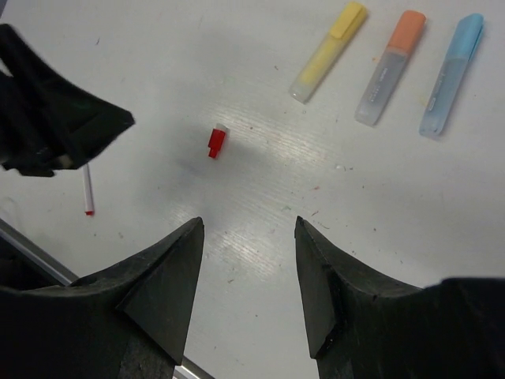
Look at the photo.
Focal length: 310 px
Imagine arms parked at each side of the frame. Which arm, right or left, would need to stretch less to reach the orange marker seen at (x=404, y=39)? Answer in JSON.
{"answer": "right"}

Suppose the orange marker seen at (x=404, y=39) gets flicked horizontally so it crosses the whole picture before leaving. Does it go right or left? Answer in JSON.
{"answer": "left"}

Which way should the gripper move sideways to bump into the yellow marker seen at (x=353, y=16), right or left, from the camera's view? Answer in JSON.
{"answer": "right"}

